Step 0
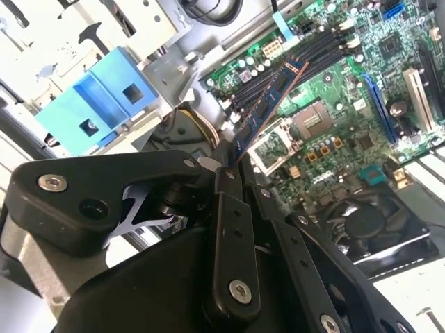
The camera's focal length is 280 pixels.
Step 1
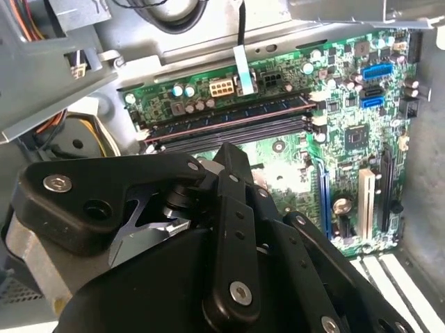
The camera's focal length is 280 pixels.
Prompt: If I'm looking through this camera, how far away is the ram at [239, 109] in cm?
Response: 22.8 cm.

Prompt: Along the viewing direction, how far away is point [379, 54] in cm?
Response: 21.7 cm.

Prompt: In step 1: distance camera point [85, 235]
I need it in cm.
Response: 6.4 cm.

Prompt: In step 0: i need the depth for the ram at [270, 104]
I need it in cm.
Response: 14.1 cm.

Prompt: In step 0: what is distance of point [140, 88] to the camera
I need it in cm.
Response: 17.9 cm.

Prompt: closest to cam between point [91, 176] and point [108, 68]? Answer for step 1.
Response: Point [91, 176].

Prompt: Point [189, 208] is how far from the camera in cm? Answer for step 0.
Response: 10.9 cm.

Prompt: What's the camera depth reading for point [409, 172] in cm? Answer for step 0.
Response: 36.1 cm.

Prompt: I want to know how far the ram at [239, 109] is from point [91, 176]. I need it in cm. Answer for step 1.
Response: 16.6 cm.

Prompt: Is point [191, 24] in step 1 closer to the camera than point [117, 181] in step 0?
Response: No.

